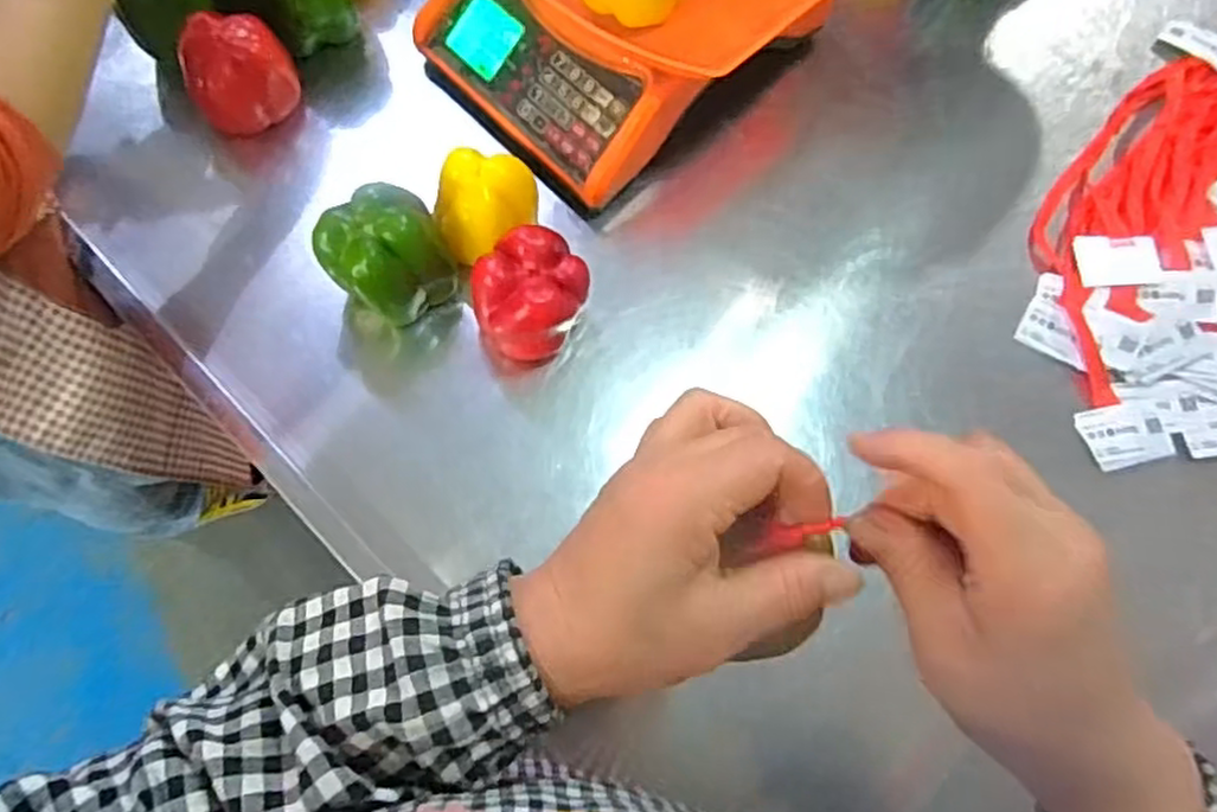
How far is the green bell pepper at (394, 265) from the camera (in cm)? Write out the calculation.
Edges: (353, 193), (431, 312)
Physical size ≈ 10.3 cm
Size in the image = √((431 - 353)² + (312 - 193)²) = 142 px
Focal length ≈ 830 px
Distance from the camera = focal length × physical size / size in the image = 830 × 10.3 / 142 = 60.2 cm
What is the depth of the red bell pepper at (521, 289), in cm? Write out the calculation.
Edges: (529, 224), (529, 371)
Physical size ≈ 10.7 cm
Size in the image = 371 - 224 = 147 px
Distance from the camera = focal length × physical size / size in the image = 830 × 10.7 / 147 = 60.4 cm
